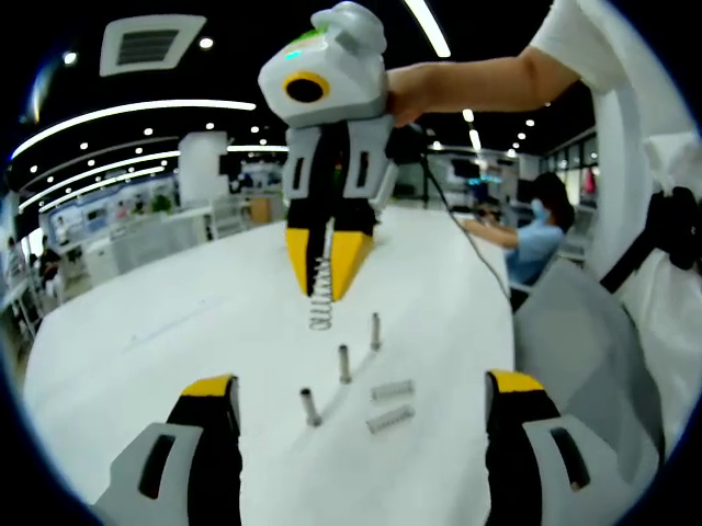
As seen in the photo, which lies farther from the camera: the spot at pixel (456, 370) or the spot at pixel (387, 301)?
The spot at pixel (387, 301)
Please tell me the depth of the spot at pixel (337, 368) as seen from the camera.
297 mm
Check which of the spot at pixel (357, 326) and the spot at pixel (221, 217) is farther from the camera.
The spot at pixel (221, 217)
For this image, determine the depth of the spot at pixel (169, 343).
302 mm
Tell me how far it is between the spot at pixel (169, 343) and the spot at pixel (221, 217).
2869 mm
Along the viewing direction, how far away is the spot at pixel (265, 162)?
5299 mm
